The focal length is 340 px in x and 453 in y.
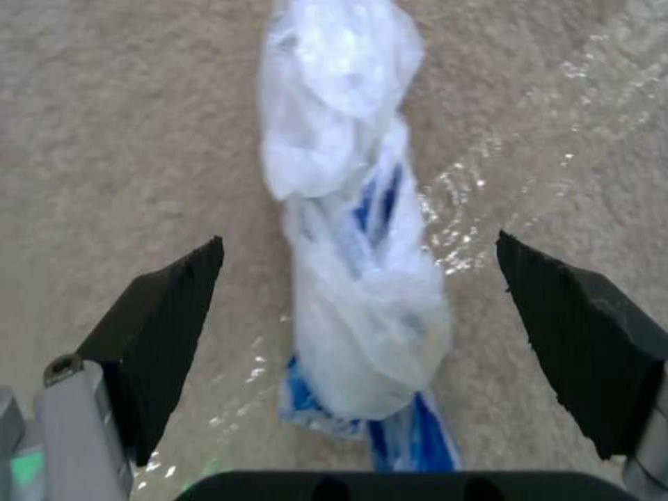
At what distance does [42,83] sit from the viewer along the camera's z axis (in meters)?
0.146

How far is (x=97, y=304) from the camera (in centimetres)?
15.1

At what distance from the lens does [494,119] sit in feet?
0.522

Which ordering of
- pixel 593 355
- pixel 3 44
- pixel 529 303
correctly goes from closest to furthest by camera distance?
pixel 593 355 < pixel 529 303 < pixel 3 44

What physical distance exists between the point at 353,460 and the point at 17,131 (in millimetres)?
185

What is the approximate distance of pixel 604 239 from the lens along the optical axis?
0.540 feet

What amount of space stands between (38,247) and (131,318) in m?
0.107

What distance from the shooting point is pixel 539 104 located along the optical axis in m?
0.160

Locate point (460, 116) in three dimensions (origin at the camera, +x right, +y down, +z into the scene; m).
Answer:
(0.058, -0.047, 0.158)

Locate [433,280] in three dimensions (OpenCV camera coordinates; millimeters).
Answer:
(38, 9, 131)

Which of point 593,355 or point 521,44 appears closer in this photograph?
point 593,355

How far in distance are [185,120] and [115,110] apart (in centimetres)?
3.1

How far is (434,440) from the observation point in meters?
0.156

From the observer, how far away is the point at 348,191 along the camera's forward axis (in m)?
0.131

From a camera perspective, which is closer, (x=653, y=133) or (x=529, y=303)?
(x=529, y=303)

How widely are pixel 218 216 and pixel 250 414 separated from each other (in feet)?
0.230

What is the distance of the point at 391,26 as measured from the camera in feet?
0.447

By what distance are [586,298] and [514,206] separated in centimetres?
8.3

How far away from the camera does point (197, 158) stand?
0.151 meters

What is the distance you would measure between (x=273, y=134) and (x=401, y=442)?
0.380 feet

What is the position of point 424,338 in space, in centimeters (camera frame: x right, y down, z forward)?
(3.3, 2.5, 12.6)

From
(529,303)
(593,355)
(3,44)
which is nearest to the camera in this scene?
(593,355)
